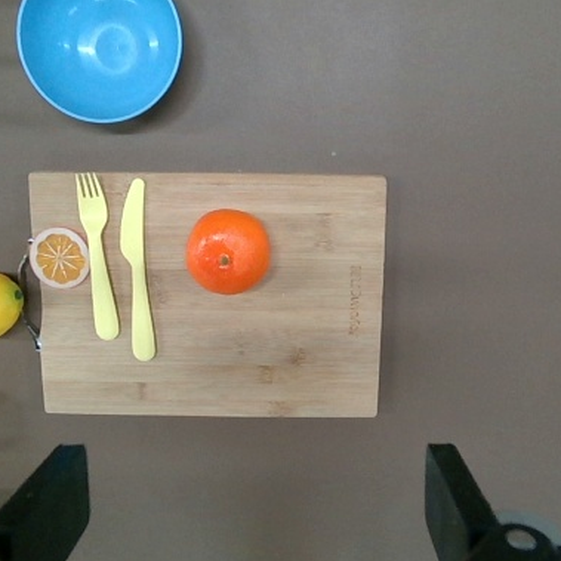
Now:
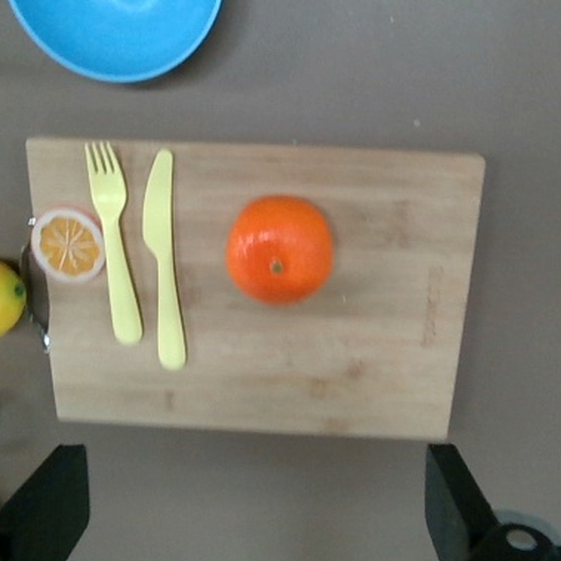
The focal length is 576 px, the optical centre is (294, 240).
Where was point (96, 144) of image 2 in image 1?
[85, 174]
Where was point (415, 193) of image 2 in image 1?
[334, 206]
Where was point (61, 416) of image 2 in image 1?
[49, 409]
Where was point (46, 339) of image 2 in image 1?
[38, 340]
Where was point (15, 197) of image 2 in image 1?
[17, 221]
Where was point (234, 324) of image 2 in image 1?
[195, 321]
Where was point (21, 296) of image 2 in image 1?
[20, 300]
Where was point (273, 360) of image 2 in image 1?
[228, 351]
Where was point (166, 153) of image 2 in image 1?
[139, 180]
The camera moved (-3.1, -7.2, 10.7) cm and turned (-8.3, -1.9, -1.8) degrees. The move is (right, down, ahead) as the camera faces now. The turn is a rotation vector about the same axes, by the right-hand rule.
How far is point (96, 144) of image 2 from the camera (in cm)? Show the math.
In image 1: (85, 174)
Lens distortion: small
With the camera's turn undone = (85, 174) rotated by (8.3, 1.9, 1.8) degrees = (104, 82)
Parallax in y = 82 − 144 = -62 px
Pixels from centre = 82 − 240 = -158 px
Depth = (focal length × move down − pixels from centre × move ahead) ÷ parallax = (576 × (-7.2) − (-158) × 10.7) ÷ (-62) = (-4147.2 − (-1690.6)) ÷ (-62) = -2456.6 ÷ (-62) = 39.6 cm
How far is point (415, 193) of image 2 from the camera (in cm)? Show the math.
In image 1: (334, 206)
Lens distortion: small
With the camera's turn undone = (334, 206) rotated by (8.3, 1.9, 1.8) degrees = (357, 122)
Parallax in y = 122 − 193 = -71 px
Pixels from centre = 122 − 240 = -118 px
Depth = (focal length × move down − pixels from centre × move ahead) ÷ parallax = (576 × (-7.2) − (-118) × 10.7) ÷ (-71) = (-4147.2 − (-1262.6)) ÷ (-71) = -2884.6 ÷ (-71) = 40.6 cm
